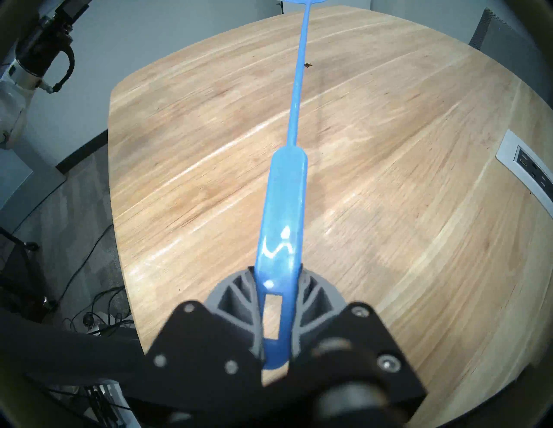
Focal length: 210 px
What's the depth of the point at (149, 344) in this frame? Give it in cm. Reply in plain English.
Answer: Depth: 17.1 cm.
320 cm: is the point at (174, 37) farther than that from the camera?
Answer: no
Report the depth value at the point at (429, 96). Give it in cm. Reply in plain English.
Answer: 31.7 cm from the camera.
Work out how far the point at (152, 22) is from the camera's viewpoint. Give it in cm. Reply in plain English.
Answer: Maybe 122.6 cm.
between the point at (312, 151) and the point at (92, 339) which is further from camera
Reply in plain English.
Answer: Farther: the point at (92, 339)
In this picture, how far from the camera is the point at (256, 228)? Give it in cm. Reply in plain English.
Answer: I'd say 22.2 cm.
